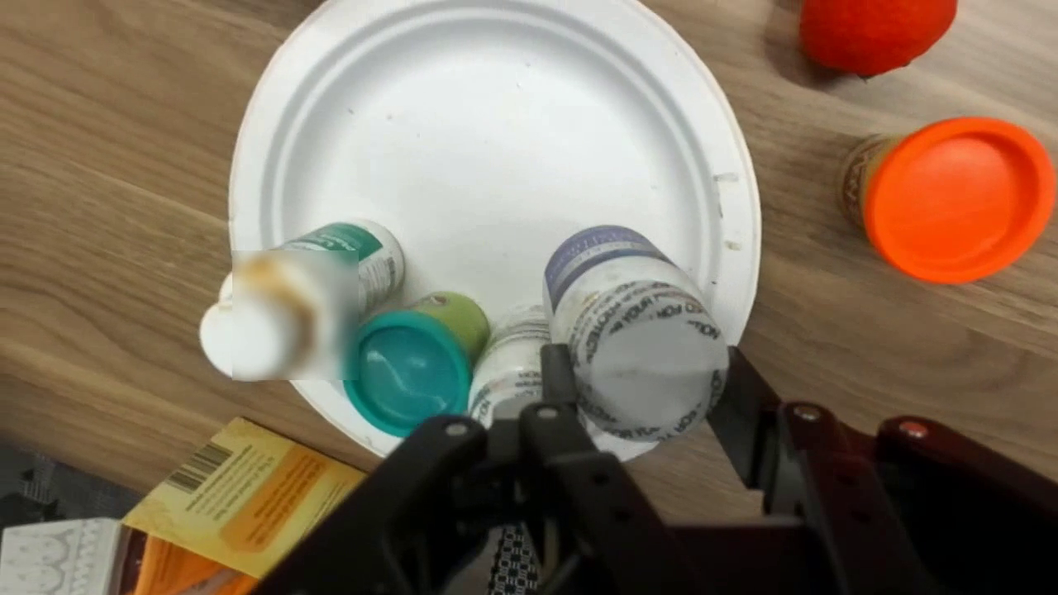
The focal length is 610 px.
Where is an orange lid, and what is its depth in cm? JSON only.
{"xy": [960, 191], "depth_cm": 18.9}
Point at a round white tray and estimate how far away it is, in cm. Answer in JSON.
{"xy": [493, 125], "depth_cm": 25.0}
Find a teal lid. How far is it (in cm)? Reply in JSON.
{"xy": [406, 364], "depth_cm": 23.5}
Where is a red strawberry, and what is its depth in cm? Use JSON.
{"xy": [864, 35], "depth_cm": 19.1}
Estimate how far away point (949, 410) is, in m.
0.265
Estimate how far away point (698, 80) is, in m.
0.217
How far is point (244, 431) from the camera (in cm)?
30.1
